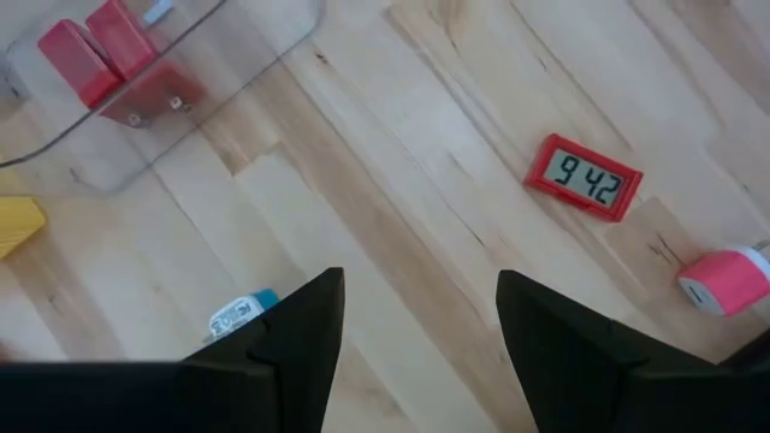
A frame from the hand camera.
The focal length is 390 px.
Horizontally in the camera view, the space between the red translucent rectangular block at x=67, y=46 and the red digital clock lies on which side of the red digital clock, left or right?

Left

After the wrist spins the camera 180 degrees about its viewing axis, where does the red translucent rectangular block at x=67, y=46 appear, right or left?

Right

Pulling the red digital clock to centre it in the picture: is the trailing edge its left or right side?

Right

